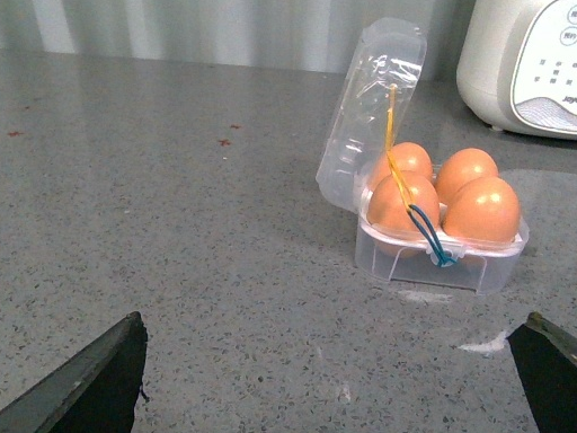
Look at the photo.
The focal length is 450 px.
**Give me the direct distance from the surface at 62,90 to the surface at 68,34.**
about 0.242 metres

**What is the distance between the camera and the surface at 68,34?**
about 0.769 metres

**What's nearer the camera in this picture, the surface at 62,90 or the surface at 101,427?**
the surface at 101,427

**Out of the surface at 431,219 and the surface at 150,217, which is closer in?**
the surface at 431,219

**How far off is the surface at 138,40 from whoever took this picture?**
about 0.765 metres

